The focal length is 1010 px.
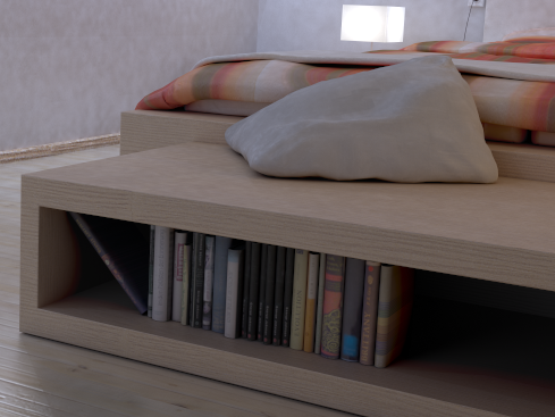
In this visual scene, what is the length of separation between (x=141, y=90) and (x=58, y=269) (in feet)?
9.18

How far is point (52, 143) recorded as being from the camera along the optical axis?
405 cm

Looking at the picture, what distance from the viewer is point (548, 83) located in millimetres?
2238

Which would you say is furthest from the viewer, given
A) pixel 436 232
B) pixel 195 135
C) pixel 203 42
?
pixel 203 42

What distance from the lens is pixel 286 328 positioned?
1.73 meters

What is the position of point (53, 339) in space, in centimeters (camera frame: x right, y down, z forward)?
(-42, 24, 186)

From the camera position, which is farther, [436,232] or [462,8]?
[462,8]

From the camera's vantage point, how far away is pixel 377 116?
201 centimetres

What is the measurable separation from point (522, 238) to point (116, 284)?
2.87ft

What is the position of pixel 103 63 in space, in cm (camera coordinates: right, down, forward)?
(-76, -63, 432)

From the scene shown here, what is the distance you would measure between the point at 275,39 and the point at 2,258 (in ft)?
11.2

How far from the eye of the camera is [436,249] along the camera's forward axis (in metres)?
1.51

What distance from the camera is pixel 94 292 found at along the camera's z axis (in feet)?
6.52

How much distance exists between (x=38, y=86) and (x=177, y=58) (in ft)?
3.54

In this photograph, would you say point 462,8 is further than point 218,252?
Yes

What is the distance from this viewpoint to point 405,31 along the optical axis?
5258mm

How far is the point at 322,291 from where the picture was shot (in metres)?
1.69

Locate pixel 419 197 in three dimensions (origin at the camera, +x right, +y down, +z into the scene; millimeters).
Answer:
(251, -21, 1822)

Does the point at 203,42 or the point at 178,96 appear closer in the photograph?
the point at 178,96

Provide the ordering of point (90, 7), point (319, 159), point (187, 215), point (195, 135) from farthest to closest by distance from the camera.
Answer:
1. point (90, 7)
2. point (195, 135)
3. point (319, 159)
4. point (187, 215)

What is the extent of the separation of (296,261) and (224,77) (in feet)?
2.84

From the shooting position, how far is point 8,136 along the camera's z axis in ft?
12.5
